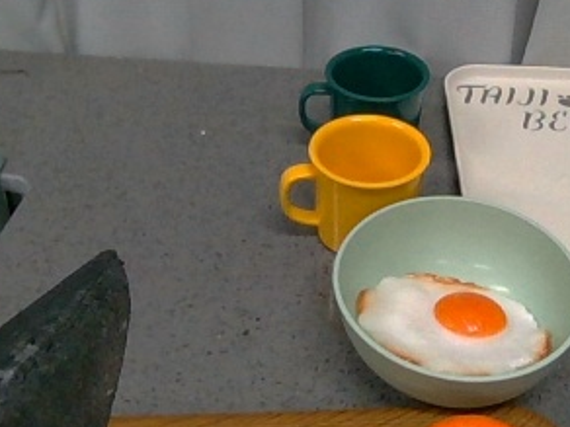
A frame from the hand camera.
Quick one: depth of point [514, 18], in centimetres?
65.2 cm

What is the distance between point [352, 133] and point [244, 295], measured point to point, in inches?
5.0 in

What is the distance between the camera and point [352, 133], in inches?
20.4 in

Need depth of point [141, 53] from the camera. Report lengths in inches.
28.7 in

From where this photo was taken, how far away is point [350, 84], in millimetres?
593 mm

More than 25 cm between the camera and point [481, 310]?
yes

